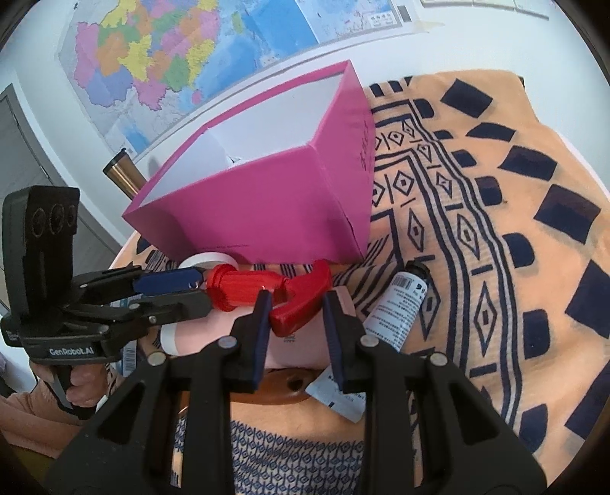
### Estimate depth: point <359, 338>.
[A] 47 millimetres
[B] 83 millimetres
[B]

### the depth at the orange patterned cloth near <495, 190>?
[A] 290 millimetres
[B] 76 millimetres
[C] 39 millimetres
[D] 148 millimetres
[D]

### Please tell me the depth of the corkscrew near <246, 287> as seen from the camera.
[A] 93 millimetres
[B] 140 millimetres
[B]

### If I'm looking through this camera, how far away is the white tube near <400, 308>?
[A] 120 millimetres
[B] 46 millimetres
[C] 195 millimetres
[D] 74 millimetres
[A]

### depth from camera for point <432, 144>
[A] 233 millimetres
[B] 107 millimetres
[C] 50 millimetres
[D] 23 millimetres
[A]

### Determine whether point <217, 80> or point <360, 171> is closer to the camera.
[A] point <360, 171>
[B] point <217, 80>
[A]

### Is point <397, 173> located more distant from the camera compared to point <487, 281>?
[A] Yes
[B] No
[A]

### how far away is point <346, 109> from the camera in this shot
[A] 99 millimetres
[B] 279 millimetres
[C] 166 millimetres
[C]

